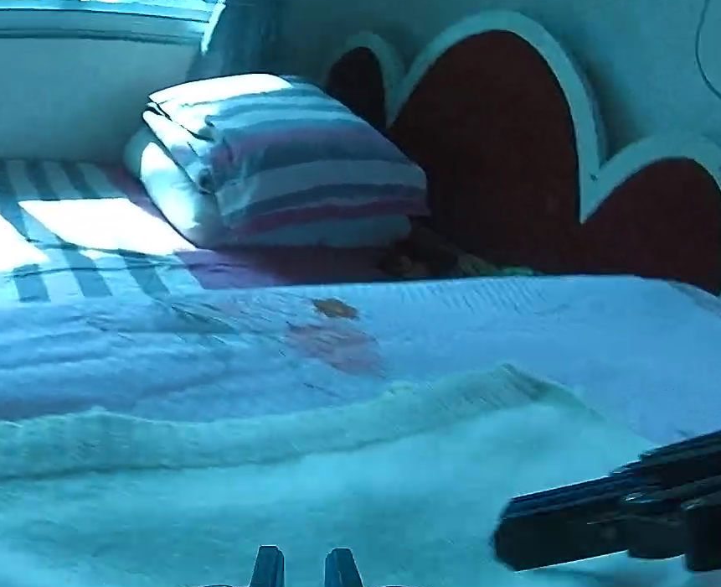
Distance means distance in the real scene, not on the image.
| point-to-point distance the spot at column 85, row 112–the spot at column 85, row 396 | 5.4 feet |
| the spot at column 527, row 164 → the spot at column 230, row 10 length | 3.1 feet |
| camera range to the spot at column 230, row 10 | 5.5 feet |
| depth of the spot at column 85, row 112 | 5.4 feet |
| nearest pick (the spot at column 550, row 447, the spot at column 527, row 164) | the spot at column 550, row 447 |
